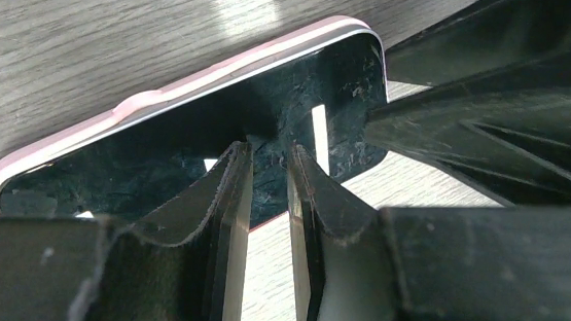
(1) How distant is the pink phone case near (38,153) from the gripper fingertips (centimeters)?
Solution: Approximately 7.6 centimetres
